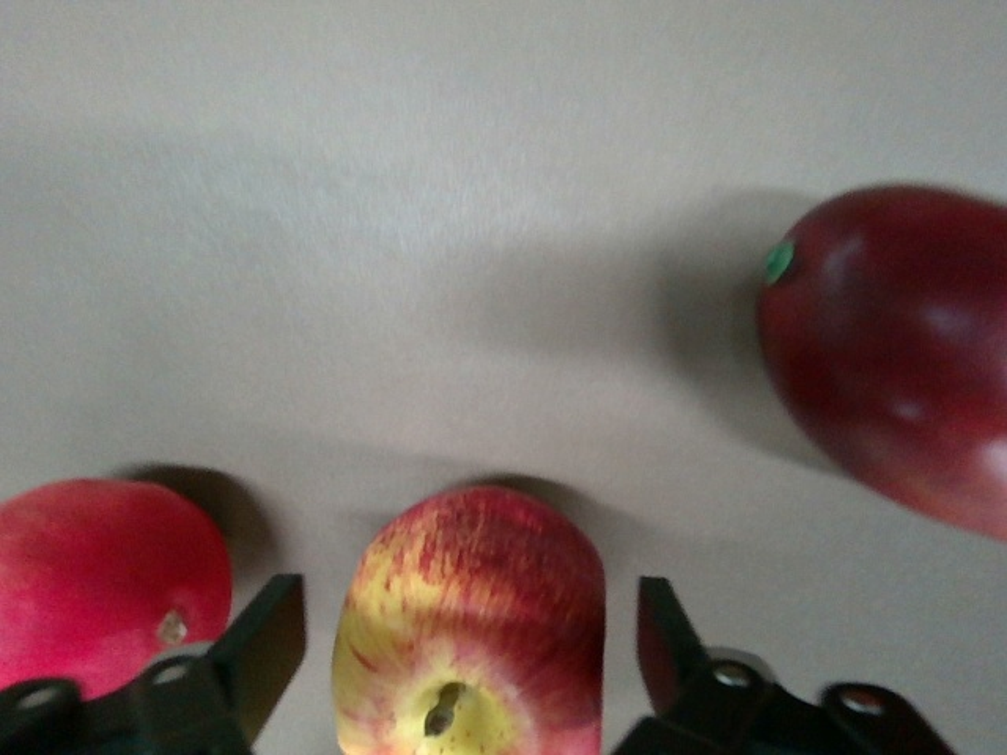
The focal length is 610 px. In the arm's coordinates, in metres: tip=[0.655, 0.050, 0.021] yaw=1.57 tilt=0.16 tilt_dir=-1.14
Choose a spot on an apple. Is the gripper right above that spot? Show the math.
Apple: at (469, 637)
Going straight down, the gripper lands at: (470, 614)
Error right in the image: about 0.009 m
Error up in the image: about 0.018 m (as if seen from straight overhead; perspective puts the point's pixel below the landing spot)
Image right, in the arm's axes = (cos(yaw), sin(yaw)) = (cos(1.57), sin(1.57)) = (0.001, 1.000)
Image up, in the arm's axes = (-sin(yaw), cos(yaw)) = (-1.000, 0.001)
Move = error right * image right + error up * image up = 0.009 * (0.001, 1.000) + 0.018 * (-1.000, 0.001) = (-0.018, 0.009) m
Goal = tip + move = (0.655, 0.050) + (-0.018, 0.009) = (0.637, 0.059) m
Distance to move = sqrt((-0.018)^2 + 0.009^2) = 0.02012 m
Lined up (within 0.02 m)? 0.02012 >= 0.02, so no
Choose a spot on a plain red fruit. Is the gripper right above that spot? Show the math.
Plain red fruit: at (883, 305)
Going straight down, the gripper lands at: (470, 614)
Error right in the image: about 0.087 m
Error up in the image: about 0.082 m
Image right, in the arm's axes = (cos(yaw), sin(yaw)) = (cos(1.57), sin(1.57)) = (0.001, 1.000)
Image up, in the arm's axes = (-sin(yaw), cos(yaw)) = (-1.000, 0.001)
Move = error right * image right + error up * image up = 0.087 * (0.001, 1.000) + 0.082 * (-1.000, 0.001) = (-0.082, 0.087) m
Goal = tip + move = (0.655, 0.050) + (-0.082, 0.087) = (0.573, 0.137) m
Distance to move = sqrt((-0.082)^2 + 0.087^2) = 0.120 m
Lined up (within 0.02 m)? 0.120 >= 0.02, so no
